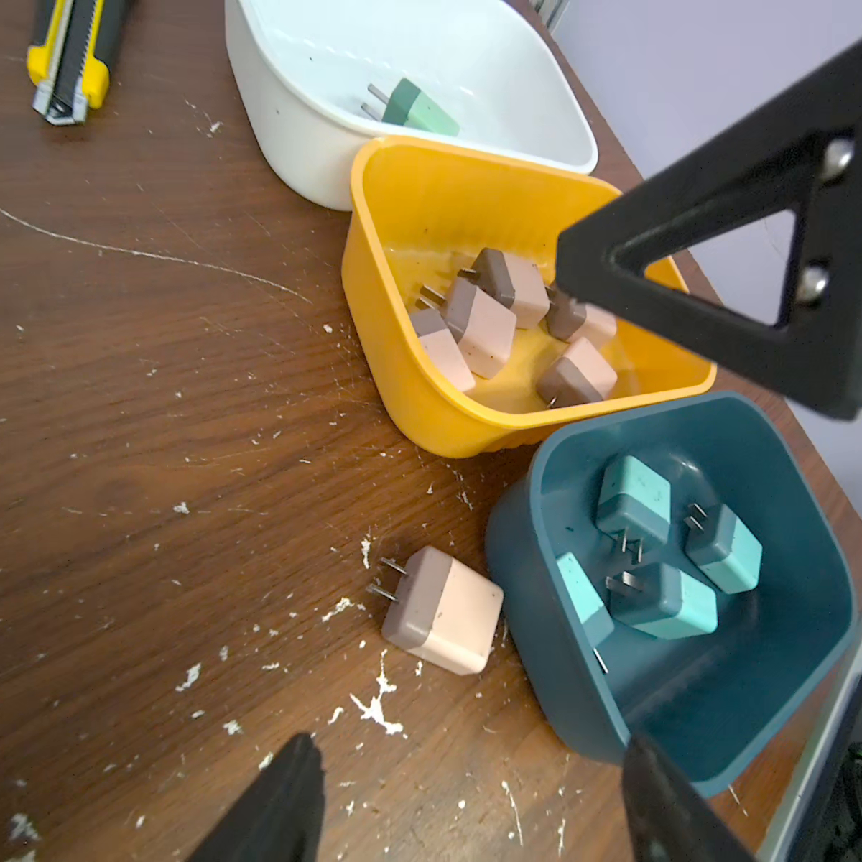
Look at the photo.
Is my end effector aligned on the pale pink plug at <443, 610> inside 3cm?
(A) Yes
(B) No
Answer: B
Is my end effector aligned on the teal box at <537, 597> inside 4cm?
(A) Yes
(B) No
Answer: B
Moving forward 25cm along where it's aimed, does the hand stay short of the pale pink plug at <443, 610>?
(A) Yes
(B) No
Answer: B
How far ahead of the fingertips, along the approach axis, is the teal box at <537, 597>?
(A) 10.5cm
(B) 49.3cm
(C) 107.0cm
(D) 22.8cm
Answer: A
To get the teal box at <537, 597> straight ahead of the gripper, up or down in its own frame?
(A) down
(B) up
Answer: A
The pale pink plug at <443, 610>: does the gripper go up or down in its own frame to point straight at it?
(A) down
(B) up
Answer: A
